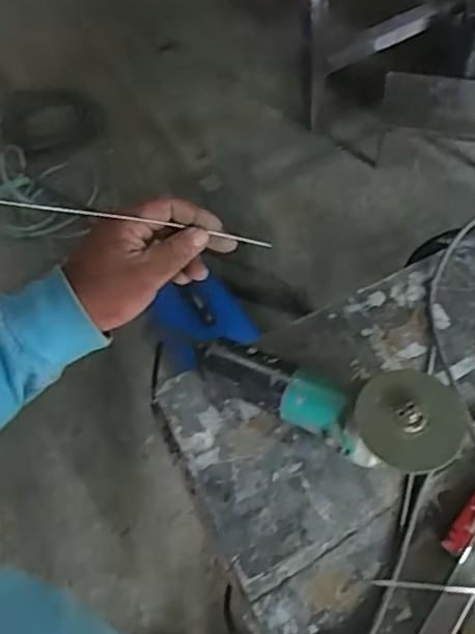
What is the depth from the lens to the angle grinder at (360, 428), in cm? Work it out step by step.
Edges: (205, 370), (465, 411)
Real size across the line of sight ≈ 28.5 cm
Size in pixels = √((465 - 205)² + (411 - 370)²) = 263 px
Focal length ≈ 630 px
Distance from the camera = focal length · real size / size in pixels = 630 · 28.5 / 263 = 68.3 cm
